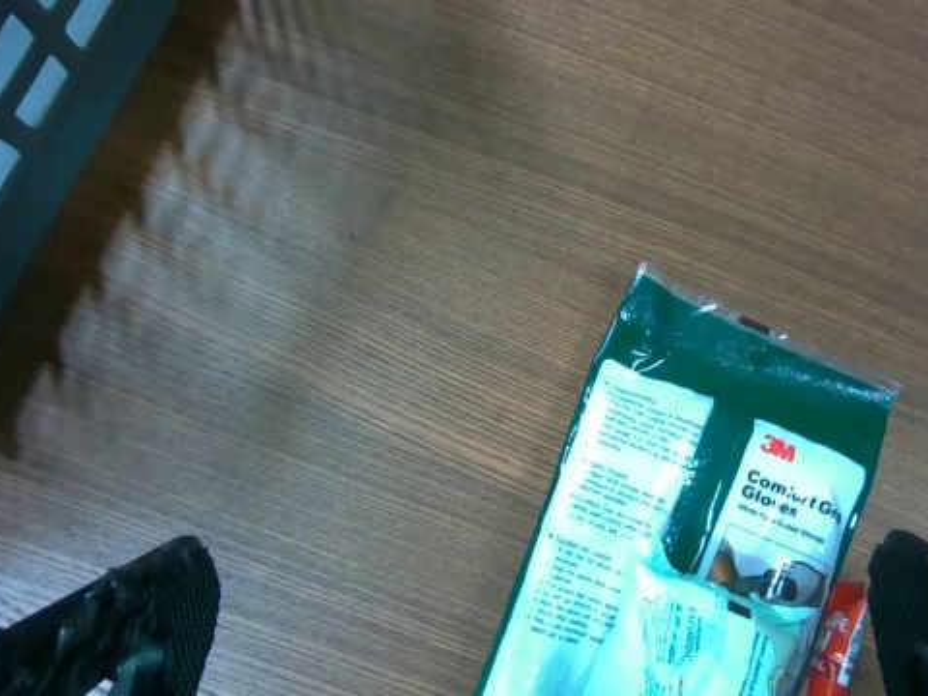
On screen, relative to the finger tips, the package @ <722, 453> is higher.
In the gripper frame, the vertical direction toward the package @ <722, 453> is down.
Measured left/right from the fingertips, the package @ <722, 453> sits 8 cm to the right.
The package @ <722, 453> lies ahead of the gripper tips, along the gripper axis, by 15 cm.
